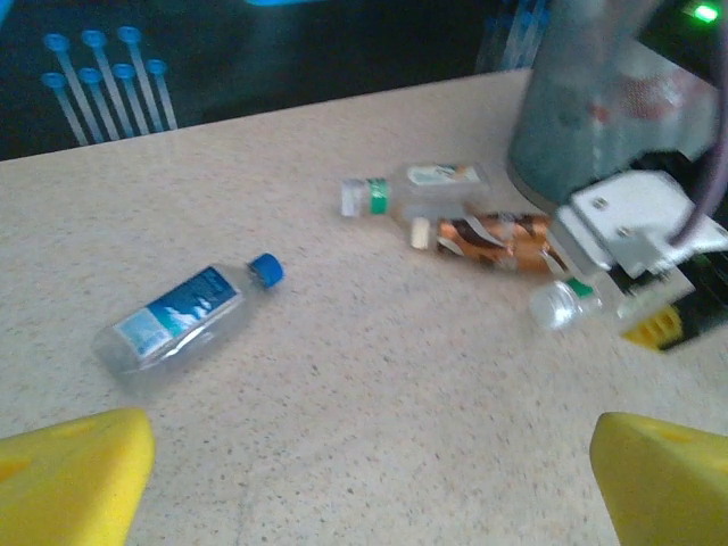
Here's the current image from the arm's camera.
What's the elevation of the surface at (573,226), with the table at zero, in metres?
About 0.198 m
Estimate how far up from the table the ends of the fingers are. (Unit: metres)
About 0.262 m
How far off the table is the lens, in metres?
About 0.355 m
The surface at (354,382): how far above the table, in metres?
About 0.000 m
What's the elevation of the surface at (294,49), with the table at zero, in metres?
About 0.083 m
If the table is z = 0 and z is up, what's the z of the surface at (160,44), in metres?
About 0.110 m
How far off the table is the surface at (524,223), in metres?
About 0.060 m
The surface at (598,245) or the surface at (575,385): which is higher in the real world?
The surface at (598,245)
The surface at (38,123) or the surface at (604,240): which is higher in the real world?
The surface at (604,240)
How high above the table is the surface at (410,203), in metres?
About 0.038 m
